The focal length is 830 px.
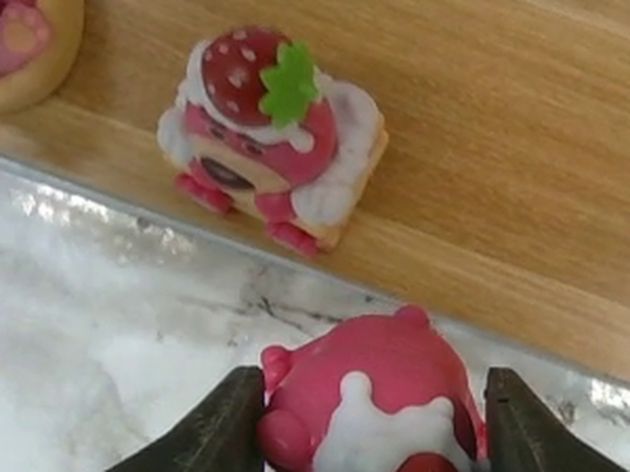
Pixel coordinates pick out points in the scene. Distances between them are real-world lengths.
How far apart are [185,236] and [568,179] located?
113 mm

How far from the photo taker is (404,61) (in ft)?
0.79

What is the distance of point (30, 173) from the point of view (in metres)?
0.26

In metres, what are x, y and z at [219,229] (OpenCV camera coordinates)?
(-0.027, -0.002, 0.242)

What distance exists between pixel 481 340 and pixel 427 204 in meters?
0.04

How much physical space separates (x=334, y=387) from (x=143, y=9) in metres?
0.16

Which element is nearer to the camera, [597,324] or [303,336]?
[597,324]

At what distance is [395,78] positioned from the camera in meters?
0.24

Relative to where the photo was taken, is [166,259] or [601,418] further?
[166,259]

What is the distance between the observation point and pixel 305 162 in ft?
0.64

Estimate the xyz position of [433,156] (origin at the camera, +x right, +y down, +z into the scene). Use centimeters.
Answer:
(3.4, -2.3, 23.5)

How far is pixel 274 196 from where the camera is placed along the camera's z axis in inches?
8.21

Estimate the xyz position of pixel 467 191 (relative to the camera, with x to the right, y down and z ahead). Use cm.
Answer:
(4.3, -1.2, 23.2)

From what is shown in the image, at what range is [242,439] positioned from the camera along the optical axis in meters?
0.11

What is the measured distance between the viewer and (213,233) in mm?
247

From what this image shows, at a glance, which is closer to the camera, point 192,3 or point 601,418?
point 601,418

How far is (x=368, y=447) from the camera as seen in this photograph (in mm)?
123

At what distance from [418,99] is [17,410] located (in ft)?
0.48

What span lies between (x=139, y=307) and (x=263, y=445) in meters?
0.14

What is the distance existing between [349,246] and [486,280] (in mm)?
39

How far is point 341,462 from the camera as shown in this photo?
12.3cm
